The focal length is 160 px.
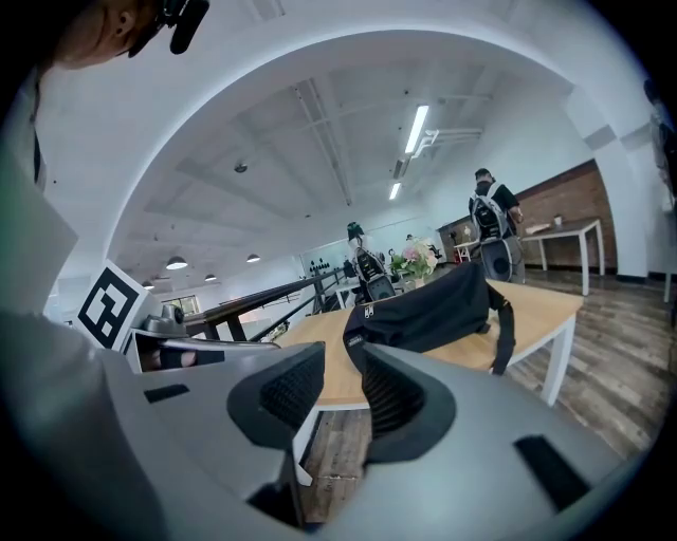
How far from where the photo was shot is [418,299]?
0.411m

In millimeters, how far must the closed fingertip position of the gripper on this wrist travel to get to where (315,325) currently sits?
844

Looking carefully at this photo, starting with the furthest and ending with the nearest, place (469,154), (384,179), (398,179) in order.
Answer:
(384,179), (398,179), (469,154)

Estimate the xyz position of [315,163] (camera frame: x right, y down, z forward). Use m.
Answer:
(-0.581, -2.488, 3.392)

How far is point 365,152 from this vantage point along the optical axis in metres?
3.286

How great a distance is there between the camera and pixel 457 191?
340.2 centimetres

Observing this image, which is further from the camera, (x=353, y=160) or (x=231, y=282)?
(x=231, y=282)

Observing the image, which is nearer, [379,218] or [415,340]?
[415,340]

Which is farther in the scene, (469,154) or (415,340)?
(469,154)

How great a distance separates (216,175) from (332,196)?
142.80 inches

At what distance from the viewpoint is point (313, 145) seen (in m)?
2.791

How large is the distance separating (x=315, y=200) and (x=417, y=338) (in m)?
5.651

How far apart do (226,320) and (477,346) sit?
3.204 feet

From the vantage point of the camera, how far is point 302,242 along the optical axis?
6.079 metres

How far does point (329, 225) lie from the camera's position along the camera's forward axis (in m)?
6.092

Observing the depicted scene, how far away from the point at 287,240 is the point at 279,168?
3183 millimetres

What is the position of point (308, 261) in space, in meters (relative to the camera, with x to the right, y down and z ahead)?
(-1.230, -0.232, 6.096)

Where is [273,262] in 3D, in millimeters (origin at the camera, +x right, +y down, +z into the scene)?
(-2629, -195, 6022)

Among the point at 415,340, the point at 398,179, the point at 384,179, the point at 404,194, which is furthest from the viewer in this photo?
the point at 404,194

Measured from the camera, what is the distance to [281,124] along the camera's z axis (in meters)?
2.060

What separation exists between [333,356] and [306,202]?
555.8 cm

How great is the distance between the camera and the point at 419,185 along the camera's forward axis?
497.3cm

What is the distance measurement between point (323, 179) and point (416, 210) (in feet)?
12.241

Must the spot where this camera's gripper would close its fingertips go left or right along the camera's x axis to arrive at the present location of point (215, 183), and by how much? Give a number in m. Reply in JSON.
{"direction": "left", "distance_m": 2.857}

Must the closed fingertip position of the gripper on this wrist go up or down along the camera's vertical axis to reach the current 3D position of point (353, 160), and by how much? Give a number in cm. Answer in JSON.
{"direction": "up", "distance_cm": 271.5}

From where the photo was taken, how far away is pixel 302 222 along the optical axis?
611.5 centimetres

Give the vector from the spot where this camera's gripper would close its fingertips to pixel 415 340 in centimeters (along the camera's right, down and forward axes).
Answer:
(20.6, 14.2, 27.4)
